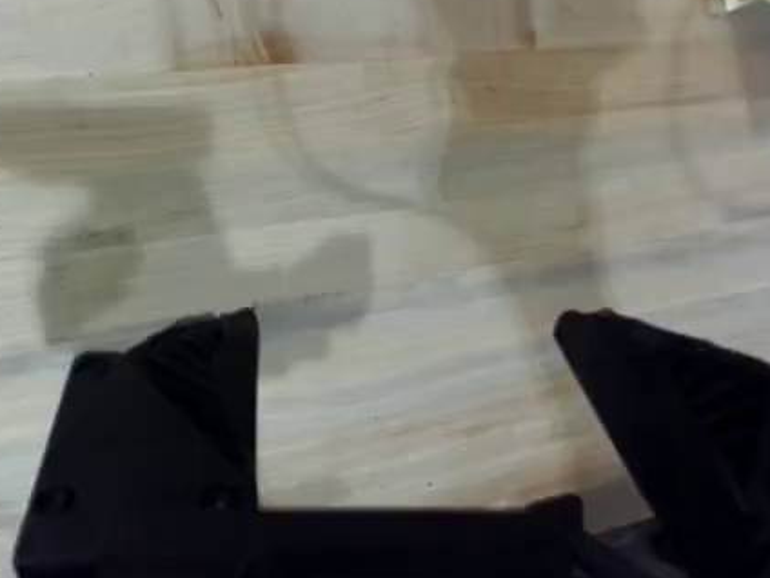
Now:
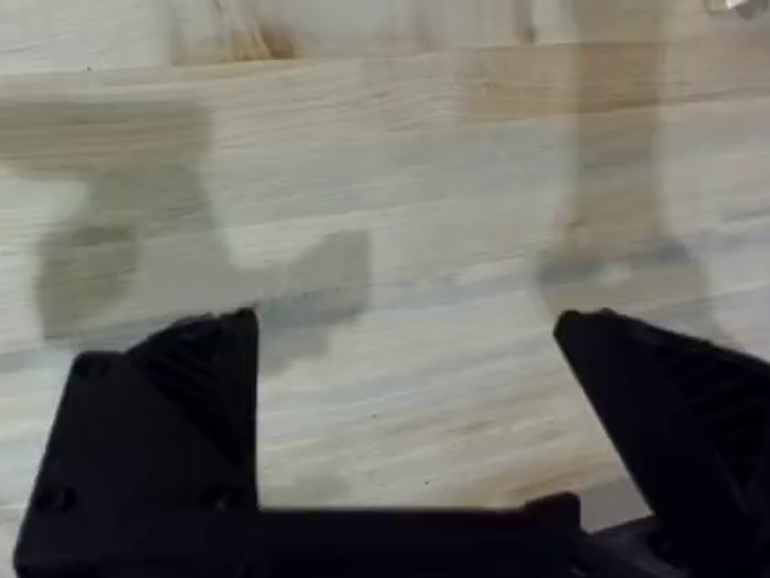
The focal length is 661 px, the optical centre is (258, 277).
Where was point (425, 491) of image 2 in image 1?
[428, 494]
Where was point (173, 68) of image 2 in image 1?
[174, 73]
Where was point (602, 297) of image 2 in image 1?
[604, 298]
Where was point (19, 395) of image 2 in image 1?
[21, 398]
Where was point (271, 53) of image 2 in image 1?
[271, 58]
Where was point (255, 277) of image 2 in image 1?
[256, 279]
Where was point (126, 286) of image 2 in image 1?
[128, 290]
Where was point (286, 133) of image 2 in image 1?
[287, 137]
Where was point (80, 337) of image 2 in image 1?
[83, 340]
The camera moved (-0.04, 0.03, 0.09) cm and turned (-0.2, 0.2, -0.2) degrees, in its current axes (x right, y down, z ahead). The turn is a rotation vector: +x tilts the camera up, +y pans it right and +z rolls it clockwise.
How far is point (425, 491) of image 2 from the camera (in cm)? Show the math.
Same point in image 1: (428, 494)
Lens distortion: small
With the camera's turn undone = (428, 494) rotated by (0.2, -0.2, 0.2) degrees = (425, 492)
Shift in y = 492 - 491 = 1 px, too small to triangulate
Depth: about 45.3 cm
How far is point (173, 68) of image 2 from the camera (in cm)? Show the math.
Same point in image 1: (174, 73)
Lens distortion: small
With the camera's turn undone = (174, 73) rotated by (0.2, -0.2, 0.2) degrees = (172, 70)
Shift in y = 70 - 68 = 2 px, too small to triangulate
Depth: about 36.2 cm
